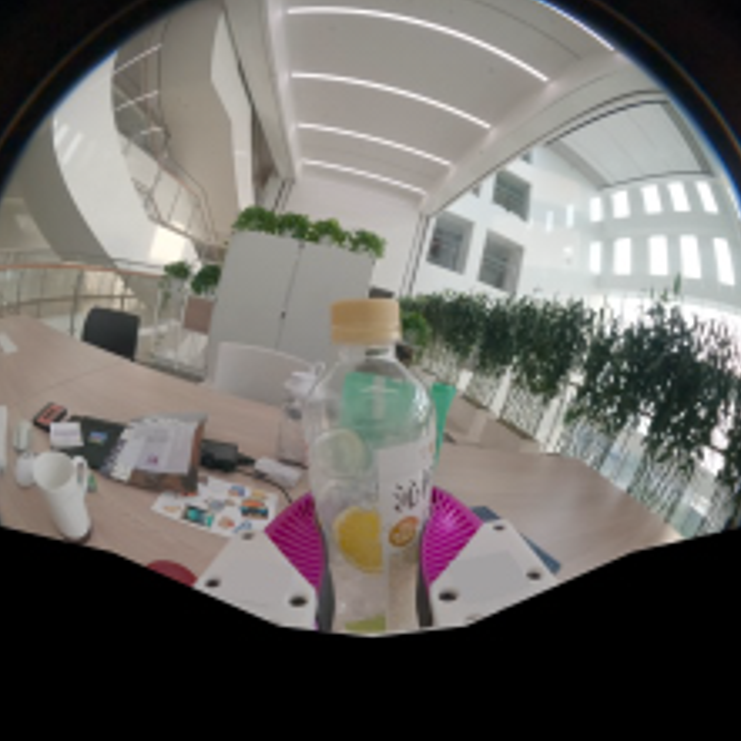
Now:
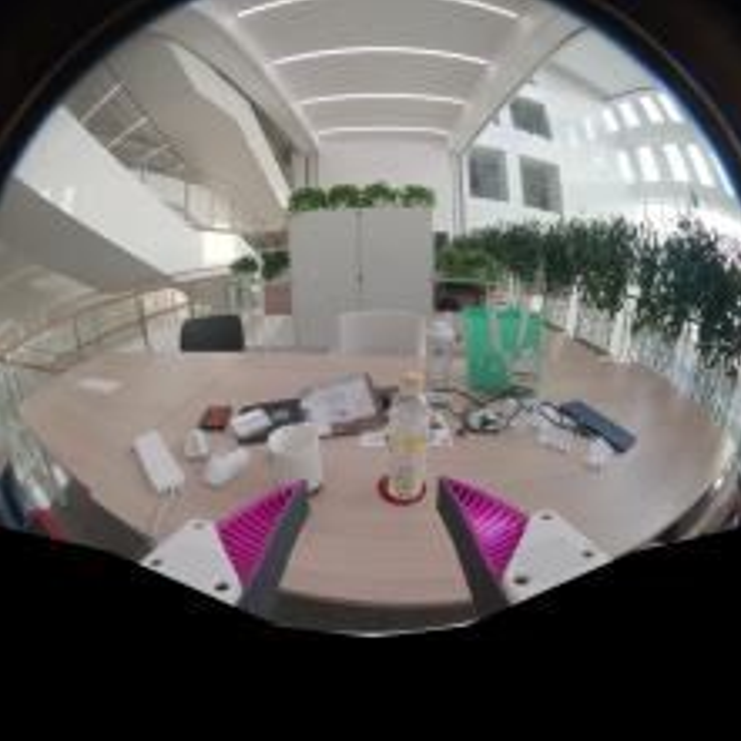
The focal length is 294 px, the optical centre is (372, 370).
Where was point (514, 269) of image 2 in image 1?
[449, 340]
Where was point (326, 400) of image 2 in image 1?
[146, 438]
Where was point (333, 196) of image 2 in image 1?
[282, 222]
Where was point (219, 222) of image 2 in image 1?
[176, 221]
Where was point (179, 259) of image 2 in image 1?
[127, 246]
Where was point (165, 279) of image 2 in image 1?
[109, 262]
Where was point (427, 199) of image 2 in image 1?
[375, 248]
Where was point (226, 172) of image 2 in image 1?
[201, 172]
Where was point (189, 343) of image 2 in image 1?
[90, 333]
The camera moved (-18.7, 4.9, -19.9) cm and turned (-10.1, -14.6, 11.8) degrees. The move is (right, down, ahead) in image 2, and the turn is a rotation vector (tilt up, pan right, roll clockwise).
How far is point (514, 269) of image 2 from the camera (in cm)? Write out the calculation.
Match in image 1: (449, 340)
Lens distortion: too large to triangulate
Depth ≈ 429.4 cm
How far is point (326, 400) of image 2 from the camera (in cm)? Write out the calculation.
Match in image 1: (146, 438)
Lens distortion: too large to triangulate
Depth ≈ 78.9 cm
